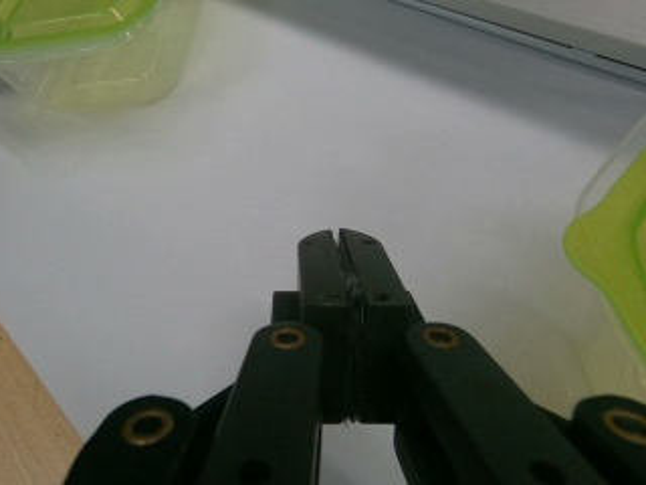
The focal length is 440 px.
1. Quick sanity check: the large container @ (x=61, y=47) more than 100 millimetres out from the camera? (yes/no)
Yes.
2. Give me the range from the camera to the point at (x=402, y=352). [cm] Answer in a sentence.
From the lens, the point at (x=402, y=352) is about 7.3 centimetres away.
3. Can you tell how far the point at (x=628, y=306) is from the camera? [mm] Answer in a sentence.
The point at (x=628, y=306) is at a depth of 85 millimetres.
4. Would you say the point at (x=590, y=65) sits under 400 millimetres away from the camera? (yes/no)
Yes.
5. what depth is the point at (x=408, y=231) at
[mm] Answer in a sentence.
In camera coordinates, the point at (x=408, y=231) has a depth of 173 millimetres.
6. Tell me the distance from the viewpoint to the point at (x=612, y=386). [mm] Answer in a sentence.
Along the camera's viewing axis, the point at (x=612, y=386) is 139 millimetres out.
